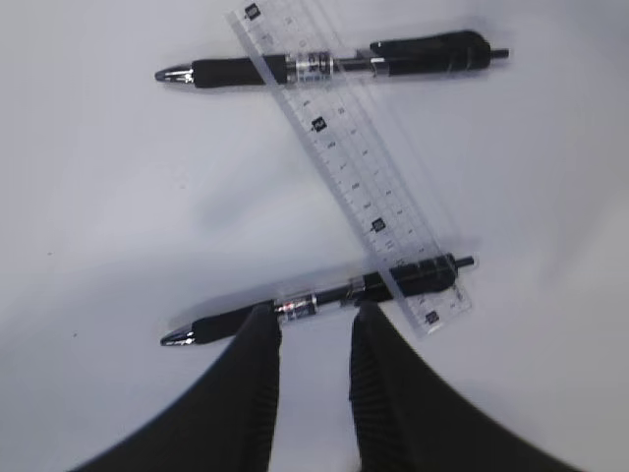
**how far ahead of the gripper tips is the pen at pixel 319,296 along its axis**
9.0 cm or so.

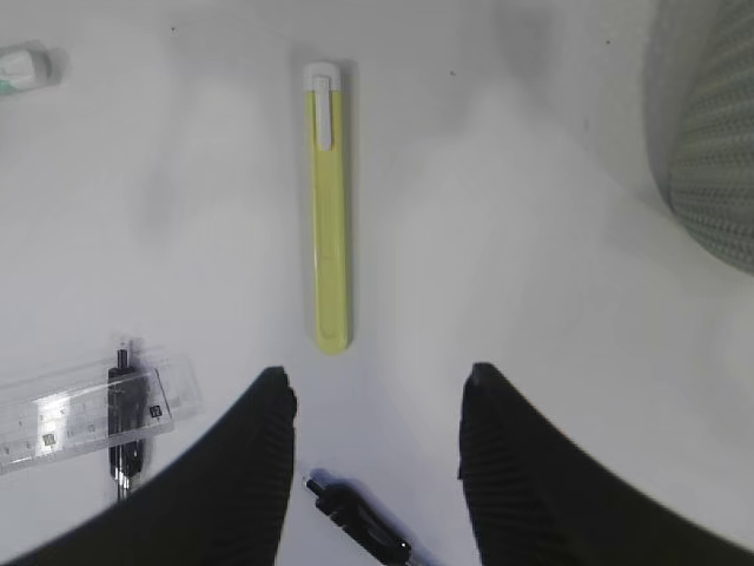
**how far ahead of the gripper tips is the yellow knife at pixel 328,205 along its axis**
13.9 cm or so.

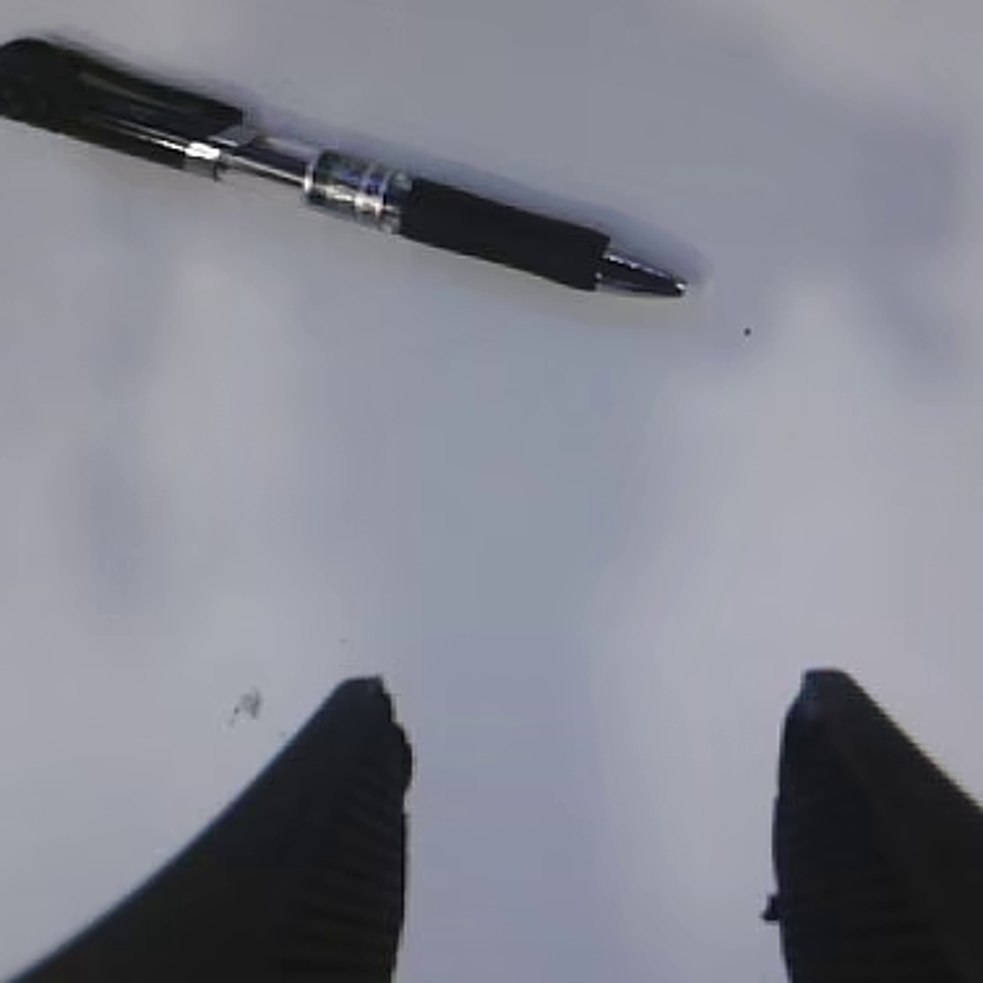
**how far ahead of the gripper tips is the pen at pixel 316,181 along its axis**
13.8 cm or so.

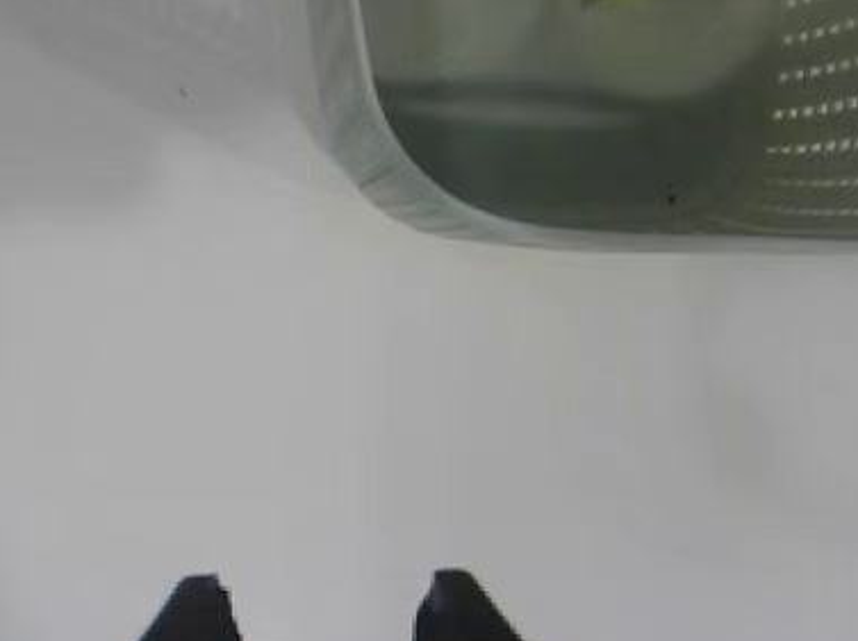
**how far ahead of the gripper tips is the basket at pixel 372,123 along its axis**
11.2 cm or so.

